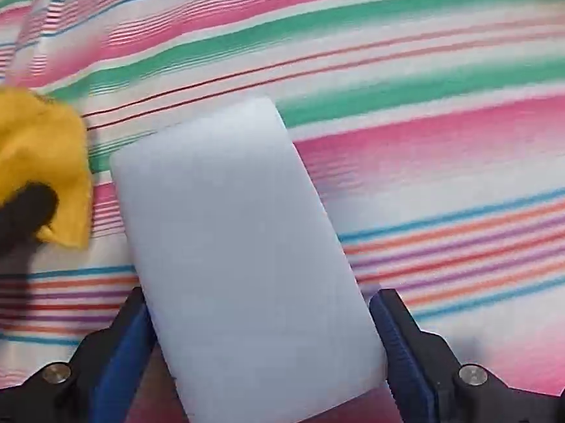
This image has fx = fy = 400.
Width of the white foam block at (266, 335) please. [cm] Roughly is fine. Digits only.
6
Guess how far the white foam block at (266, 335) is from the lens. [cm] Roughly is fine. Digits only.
10
